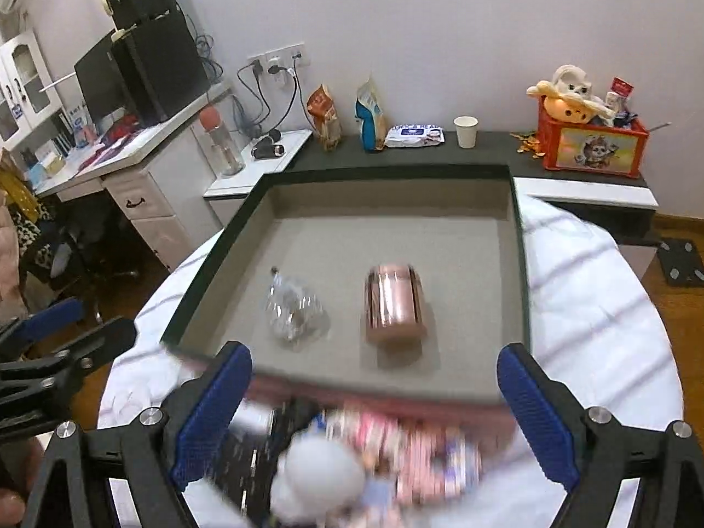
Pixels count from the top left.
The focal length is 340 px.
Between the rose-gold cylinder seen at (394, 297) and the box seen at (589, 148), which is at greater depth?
The box
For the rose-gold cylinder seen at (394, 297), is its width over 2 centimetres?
Yes
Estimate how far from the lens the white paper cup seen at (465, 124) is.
About 96.2 centimetres
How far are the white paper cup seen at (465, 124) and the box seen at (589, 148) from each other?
About 39.1 centimetres
